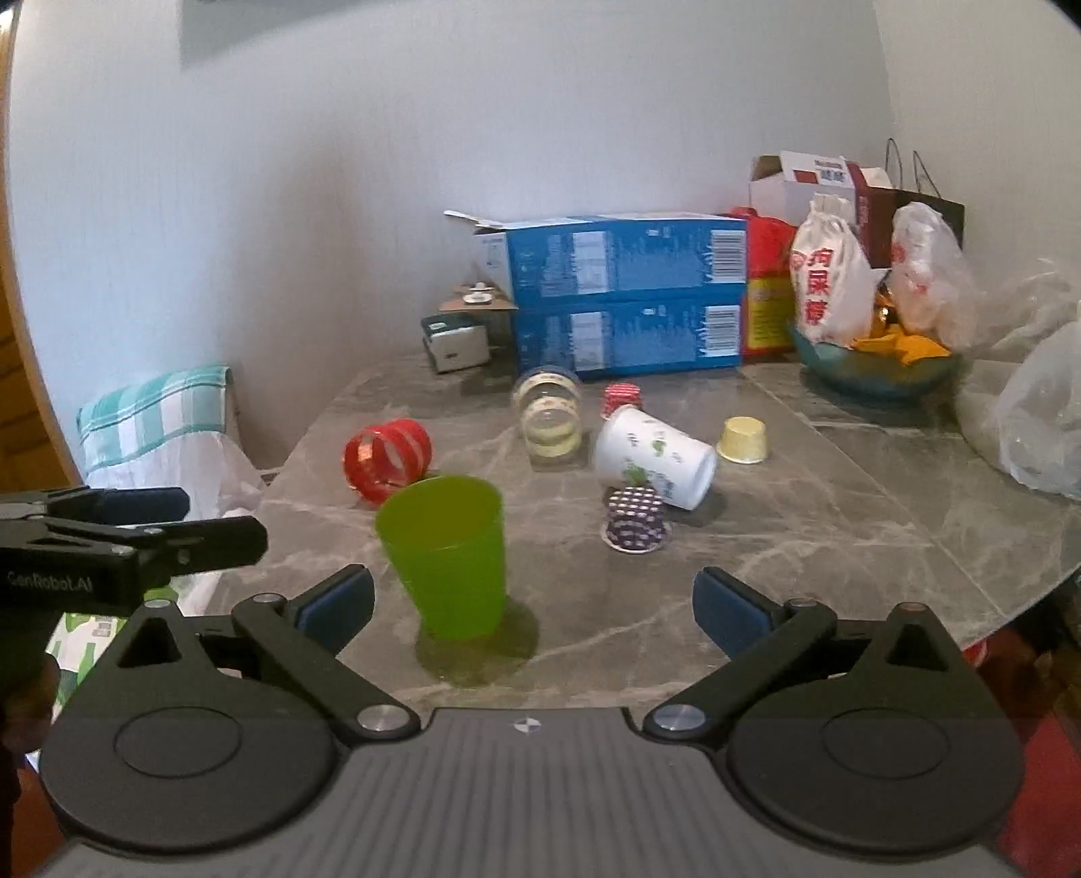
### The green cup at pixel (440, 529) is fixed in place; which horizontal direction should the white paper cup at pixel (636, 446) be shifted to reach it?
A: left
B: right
A: left

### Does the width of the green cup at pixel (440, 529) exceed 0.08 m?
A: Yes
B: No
B: No

